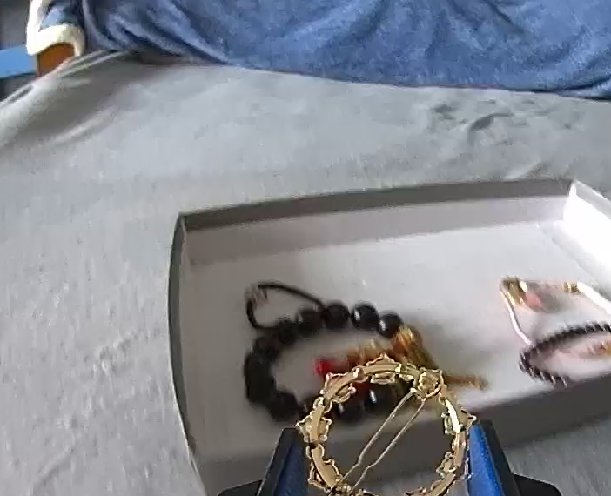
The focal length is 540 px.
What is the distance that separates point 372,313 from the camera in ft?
0.899

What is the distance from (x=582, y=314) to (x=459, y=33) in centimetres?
72.7

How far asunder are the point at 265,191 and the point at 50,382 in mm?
245

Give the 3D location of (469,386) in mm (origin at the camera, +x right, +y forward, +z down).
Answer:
(77, 239, 65)

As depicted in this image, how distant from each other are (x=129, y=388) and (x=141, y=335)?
4.1 centimetres

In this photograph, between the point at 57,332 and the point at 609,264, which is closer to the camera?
the point at 57,332

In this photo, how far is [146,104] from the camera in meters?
0.687

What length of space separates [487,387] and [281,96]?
565mm

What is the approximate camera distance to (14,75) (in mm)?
1549

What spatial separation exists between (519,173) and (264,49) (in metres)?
0.573

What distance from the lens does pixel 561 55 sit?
0.845 metres

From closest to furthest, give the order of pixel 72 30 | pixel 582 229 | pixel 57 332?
pixel 57 332 < pixel 582 229 < pixel 72 30

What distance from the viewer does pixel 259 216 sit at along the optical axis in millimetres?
339

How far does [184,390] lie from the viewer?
0.208m

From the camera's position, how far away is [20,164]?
496mm

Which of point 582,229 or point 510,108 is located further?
point 510,108

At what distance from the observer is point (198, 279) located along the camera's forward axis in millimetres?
324

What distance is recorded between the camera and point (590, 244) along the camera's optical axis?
0.354 metres

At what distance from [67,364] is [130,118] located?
1.443 ft

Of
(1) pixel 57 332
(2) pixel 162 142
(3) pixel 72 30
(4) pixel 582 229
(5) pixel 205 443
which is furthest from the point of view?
(3) pixel 72 30

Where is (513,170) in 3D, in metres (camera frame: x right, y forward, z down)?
(0.198, 0.489, -0.078)

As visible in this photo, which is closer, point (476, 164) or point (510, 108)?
point (476, 164)

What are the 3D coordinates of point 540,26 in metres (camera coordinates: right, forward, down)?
(0.414, 0.869, -0.425)
